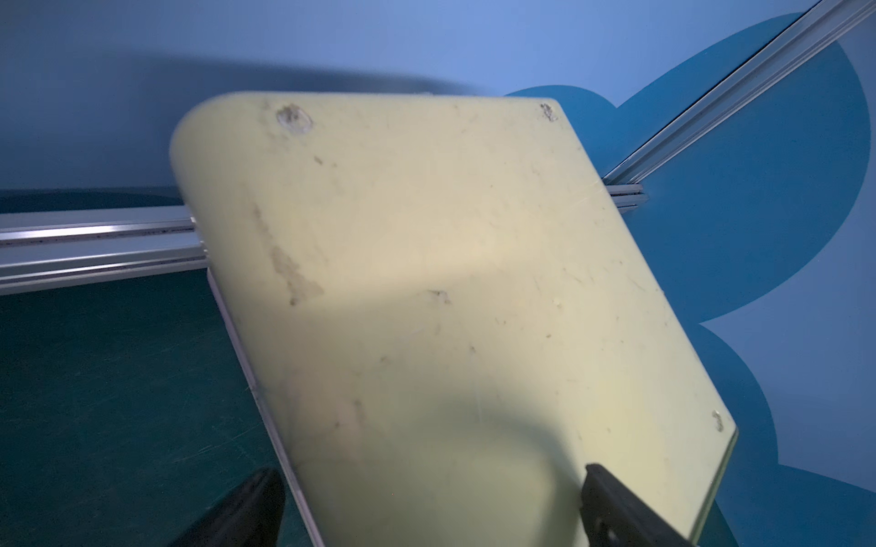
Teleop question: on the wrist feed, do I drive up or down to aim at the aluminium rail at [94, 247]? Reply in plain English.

Move the hand up.

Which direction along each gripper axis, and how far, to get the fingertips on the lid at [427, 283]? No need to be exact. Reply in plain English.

Roughly 0 centimeters to the left, 4 centimeters up and 2 centimeters forward.

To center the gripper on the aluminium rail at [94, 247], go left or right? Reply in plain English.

left

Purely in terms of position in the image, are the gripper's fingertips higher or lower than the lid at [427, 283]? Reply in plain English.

The gripper's fingertips are lower in the image.

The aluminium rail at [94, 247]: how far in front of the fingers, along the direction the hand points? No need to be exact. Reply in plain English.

11 centimeters or so.

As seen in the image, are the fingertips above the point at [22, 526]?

Yes.

